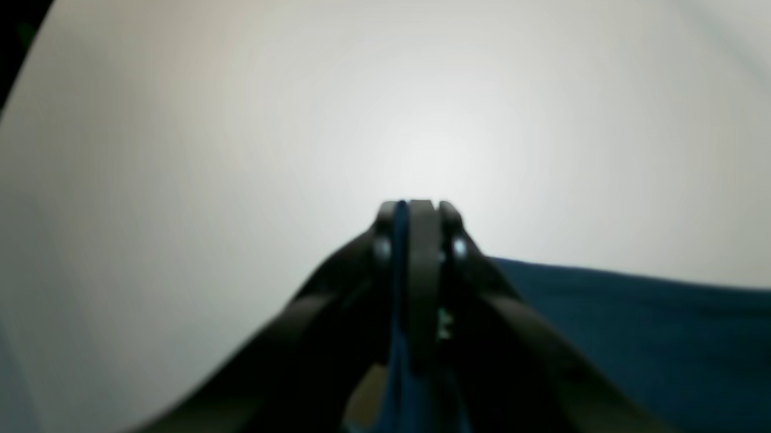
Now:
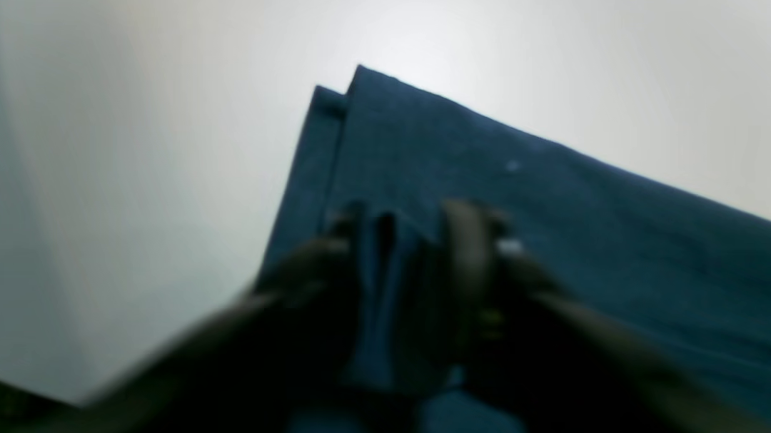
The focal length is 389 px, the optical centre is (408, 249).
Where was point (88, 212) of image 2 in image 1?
out of view
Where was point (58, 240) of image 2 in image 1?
out of view
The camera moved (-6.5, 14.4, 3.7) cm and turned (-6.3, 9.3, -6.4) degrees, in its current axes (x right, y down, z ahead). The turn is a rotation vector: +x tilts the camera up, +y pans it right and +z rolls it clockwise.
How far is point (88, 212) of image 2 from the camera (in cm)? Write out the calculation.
Match in image 1: out of view, so can't triangulate
Depth ≈ 13.0 cm
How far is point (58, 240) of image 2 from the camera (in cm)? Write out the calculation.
Match in image 1: out of view, so can't triangulate
Depth ≈ 12.7 cm
